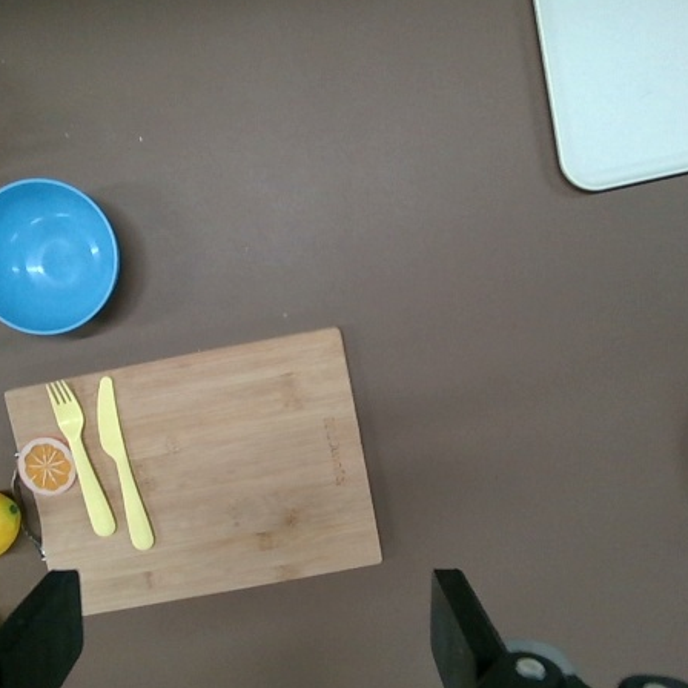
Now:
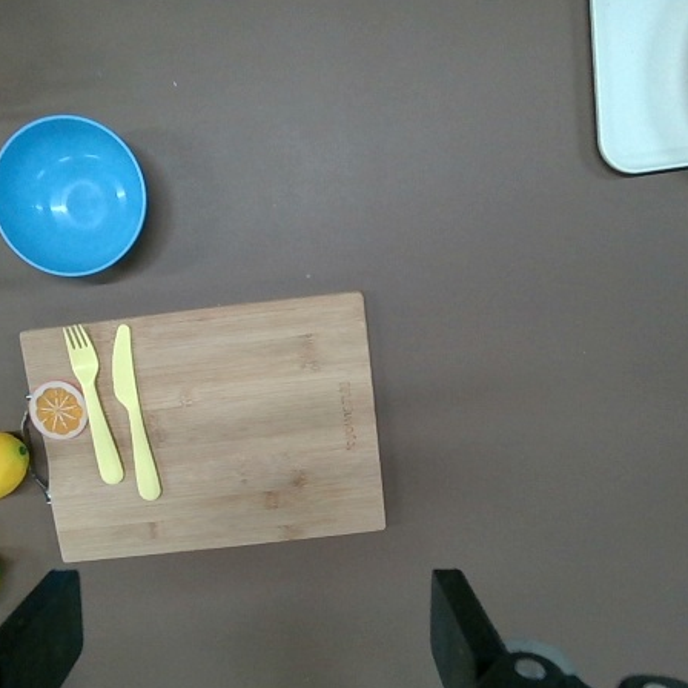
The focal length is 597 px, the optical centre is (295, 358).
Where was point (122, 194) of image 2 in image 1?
[95, 249]
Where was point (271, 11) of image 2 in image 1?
[228, 62]
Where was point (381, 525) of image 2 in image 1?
[377, 559]
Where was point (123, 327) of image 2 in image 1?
[105, 380]
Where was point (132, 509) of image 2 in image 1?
[127, 559]
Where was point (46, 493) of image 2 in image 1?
[40, 550]
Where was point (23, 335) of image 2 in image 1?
[8, 394]
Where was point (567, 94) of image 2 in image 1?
[524, 119]
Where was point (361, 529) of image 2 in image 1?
[357, 563]
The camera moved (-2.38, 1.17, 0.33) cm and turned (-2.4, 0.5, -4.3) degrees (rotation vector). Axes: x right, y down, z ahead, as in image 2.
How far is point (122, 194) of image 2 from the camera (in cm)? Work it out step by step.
Same point in image 1: (95, 249)
Lens distortion: small
Corrected for the turn = (95, 249) rotated by (2.4, -0.5, 4.3) degrees = (97, 207)
Parallax in x = 97 - 122 = -25 px
Pixels from centre = 97 - 295 = -198 px
Depth = (focal length * move right - pixels from centre * move ahead) / parallax = (597 * (-2.38) - (-198) * 0.33) / (-25) = (-1420.86 - (-65.34)) / (-25) = -1355.52 / (-25) = 54.2 cm
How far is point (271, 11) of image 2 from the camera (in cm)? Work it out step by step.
Same point in image 1: (228, 62)
Lens distortion: small
Corrected for the turn = (228, 62) rotated by (2.4, -0.5, 4.3) degrees = (245, 25)
Parallax in x = 245 - 271 = -26 px
Pixels from centre = 245 - 295 = -50 px
Depth = (focal length * move right - pixels from centre * move ahead) / parallax = (597 * (-2.38) - (-50) * 0.33) / (-26) = (-1420.86 - (-16.5)) / (-26) = -1404.36 / (-26) = 54.0 cm
